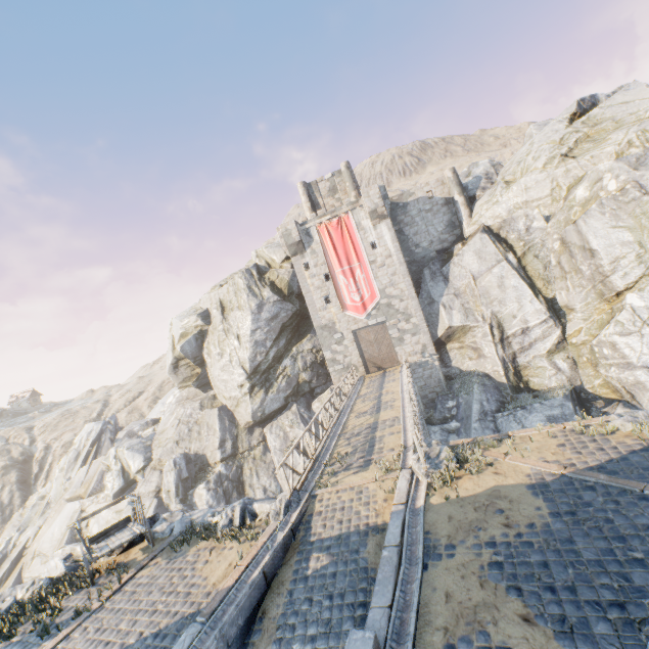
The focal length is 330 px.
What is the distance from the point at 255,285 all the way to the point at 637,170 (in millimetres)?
27659

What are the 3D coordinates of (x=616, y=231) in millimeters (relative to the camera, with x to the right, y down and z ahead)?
(16120, -5140, 18020)

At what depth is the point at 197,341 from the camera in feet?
114

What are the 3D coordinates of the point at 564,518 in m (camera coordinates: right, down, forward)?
(4.59, 3.71, 6.26)

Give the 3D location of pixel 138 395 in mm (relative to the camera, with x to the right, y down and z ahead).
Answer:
(-32716, 12365, 57528)

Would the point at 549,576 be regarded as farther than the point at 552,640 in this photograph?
Yes

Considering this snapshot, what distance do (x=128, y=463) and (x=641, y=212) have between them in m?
42.9

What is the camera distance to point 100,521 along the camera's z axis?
1149 inches

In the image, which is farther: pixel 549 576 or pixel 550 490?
pixel 550 490

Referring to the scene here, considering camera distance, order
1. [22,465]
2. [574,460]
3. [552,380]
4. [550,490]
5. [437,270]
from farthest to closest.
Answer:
[22,465], [437,270], [552,380], [574,460], [550,490]

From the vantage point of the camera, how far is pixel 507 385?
22.6 meters

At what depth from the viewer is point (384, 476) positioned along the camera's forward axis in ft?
32.6

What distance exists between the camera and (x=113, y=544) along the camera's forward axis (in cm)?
965

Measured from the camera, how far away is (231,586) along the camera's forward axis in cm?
728

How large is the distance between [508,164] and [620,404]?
20.5 meters

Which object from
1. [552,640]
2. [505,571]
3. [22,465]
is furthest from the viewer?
[22,465]

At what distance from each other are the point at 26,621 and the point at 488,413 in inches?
929

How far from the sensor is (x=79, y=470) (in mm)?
34527

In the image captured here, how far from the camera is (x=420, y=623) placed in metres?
5.18

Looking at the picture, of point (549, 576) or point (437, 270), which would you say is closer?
point (549, 576)

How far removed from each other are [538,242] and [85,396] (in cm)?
8606

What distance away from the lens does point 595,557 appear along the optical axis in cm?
529

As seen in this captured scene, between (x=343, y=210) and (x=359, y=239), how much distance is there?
111 inches
